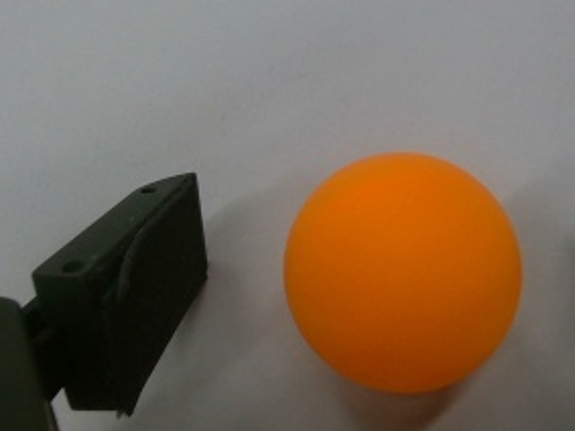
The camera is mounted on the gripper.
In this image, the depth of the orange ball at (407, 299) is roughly 7 centimeters.
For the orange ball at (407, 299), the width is 4 centimeters.
